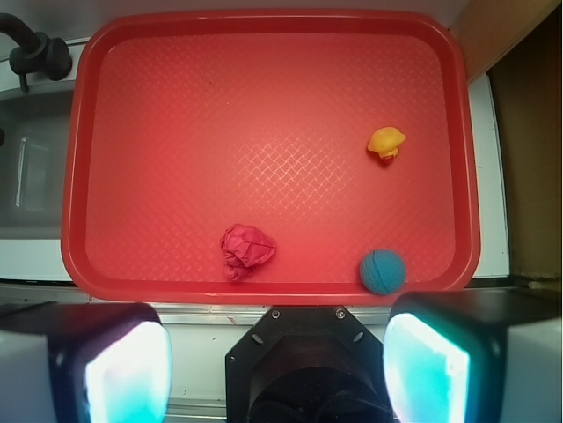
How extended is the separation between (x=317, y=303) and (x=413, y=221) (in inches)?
5.23

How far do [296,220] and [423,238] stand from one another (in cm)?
13.4

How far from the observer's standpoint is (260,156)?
0.31 m

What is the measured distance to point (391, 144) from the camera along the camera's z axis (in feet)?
0.95

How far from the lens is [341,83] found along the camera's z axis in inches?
12.32

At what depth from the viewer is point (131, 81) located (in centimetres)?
31.6

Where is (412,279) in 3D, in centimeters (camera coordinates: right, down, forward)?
(14.8, 6.5, 29.2)

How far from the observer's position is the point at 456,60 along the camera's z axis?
298 mm

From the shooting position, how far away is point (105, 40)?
0.32 meters

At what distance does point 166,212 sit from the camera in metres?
0.30

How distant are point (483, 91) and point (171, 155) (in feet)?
1.17

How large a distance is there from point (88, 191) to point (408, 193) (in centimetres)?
34.2

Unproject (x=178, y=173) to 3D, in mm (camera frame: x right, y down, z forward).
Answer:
(-94, -45, 306)

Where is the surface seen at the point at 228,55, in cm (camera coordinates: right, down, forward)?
(-4.4, -17.8, 31.8)

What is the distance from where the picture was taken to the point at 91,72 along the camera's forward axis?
0.31 meters

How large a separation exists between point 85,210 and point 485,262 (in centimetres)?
43.0

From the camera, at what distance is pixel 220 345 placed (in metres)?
0.29

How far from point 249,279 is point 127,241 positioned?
0.13 meters
